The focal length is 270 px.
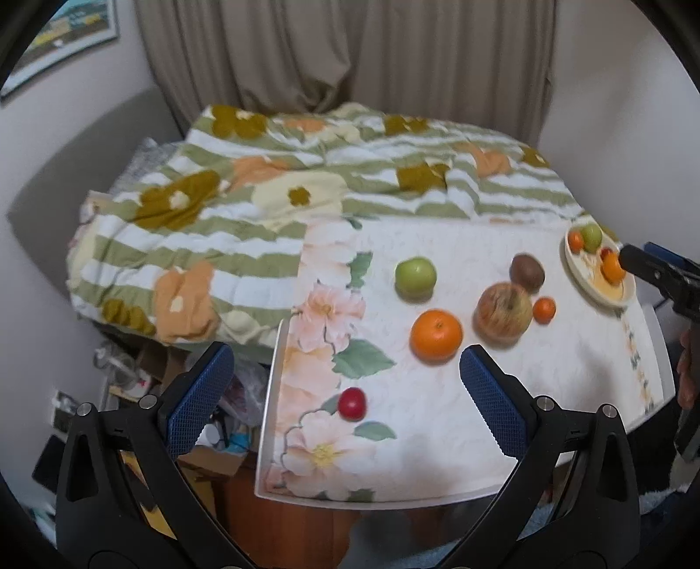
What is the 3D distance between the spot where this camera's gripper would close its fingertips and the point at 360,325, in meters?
0.198

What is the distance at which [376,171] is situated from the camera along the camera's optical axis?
2.722 ft

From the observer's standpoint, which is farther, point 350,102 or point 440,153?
point 350,102

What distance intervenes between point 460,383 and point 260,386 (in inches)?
25.78

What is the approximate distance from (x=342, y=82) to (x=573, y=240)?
1265 millimetres

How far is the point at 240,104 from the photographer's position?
116.0 centimetres

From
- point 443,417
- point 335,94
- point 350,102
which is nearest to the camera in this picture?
point 443,417

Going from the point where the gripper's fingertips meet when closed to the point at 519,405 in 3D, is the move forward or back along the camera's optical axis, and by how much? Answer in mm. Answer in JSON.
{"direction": "back", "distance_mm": 67}

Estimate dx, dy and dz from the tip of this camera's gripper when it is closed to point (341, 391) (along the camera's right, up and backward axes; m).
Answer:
(-0.009, -0.100, -0.143)

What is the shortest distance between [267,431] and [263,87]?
1406mm

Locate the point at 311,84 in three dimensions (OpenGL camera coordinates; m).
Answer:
(-0.185, 0.896, -1.092)

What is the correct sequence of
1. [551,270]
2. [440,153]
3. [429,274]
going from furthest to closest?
[440,153] > [551,270] > [429,274]

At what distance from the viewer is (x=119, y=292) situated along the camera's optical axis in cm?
58.4

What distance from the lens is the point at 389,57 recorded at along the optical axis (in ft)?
3.476

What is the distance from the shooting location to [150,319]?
575 mm

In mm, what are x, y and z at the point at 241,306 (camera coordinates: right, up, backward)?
(-246, -89, -581)

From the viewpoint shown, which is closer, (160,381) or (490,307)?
(490,307)

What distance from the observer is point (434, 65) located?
1.054 metres

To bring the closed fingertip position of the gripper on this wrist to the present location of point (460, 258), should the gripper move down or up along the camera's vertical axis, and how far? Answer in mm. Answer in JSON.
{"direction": "up", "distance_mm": 49}

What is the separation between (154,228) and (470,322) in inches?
34.07

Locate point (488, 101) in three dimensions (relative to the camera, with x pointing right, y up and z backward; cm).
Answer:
(78.8, 93.8, -116.8)

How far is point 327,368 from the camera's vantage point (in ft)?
0.951

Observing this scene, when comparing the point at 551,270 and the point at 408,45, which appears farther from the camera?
the point at 408,45

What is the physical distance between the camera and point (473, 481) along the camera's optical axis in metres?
0.193

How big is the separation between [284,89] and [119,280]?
1.119m

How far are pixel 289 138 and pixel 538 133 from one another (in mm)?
1352

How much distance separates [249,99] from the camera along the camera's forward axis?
3.687ft
